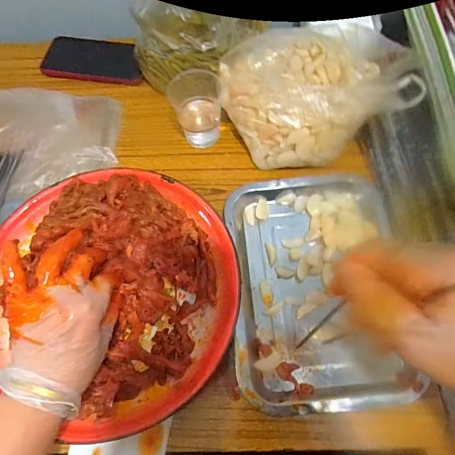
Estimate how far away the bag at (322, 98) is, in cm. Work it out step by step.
Endpoints: (220, 94), (426, 94)
Actual size ≈ 25.5 cm
Size in the image = 426 - 220 = 206 px
Focal length ≈ 360 px
Distance = focal length · actual size / size in the image = 360 · 25.5 / 206 = 44.6 cm
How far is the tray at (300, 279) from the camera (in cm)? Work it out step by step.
Endpoints: (326, 174), (326, 412)
Actual size ≈ 26.2 cm
Size in the image = 412 - 174 = 238 px
Distance = focal length · actual size / size in the image = 360 · 26.2 / 238 = 39.6 cm
